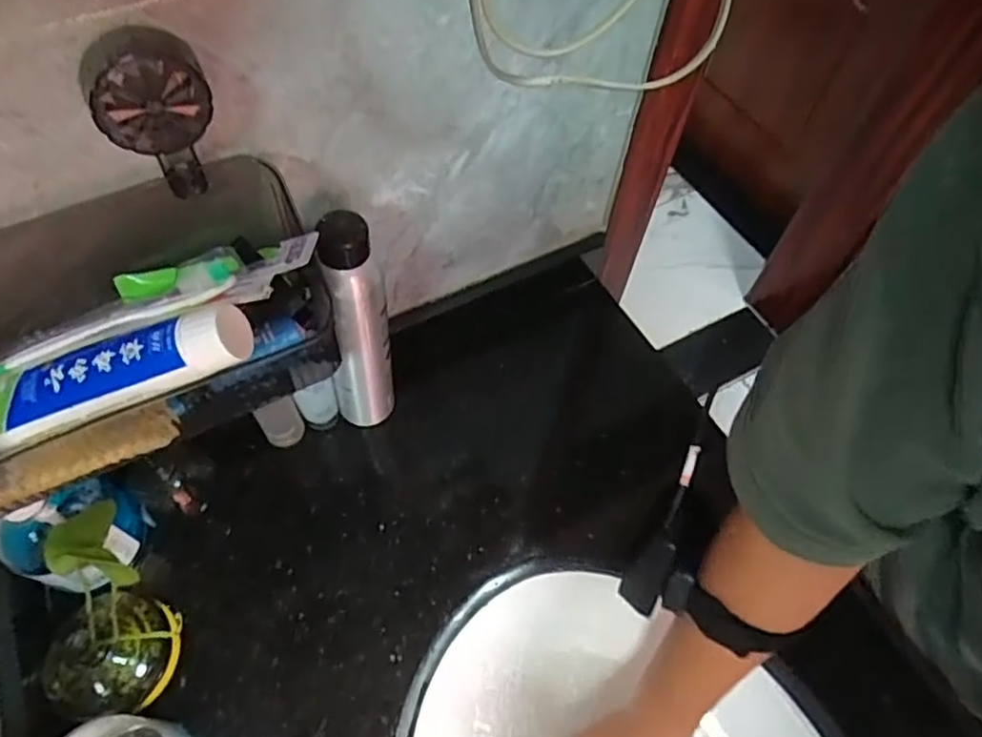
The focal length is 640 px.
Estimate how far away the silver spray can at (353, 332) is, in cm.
51.6
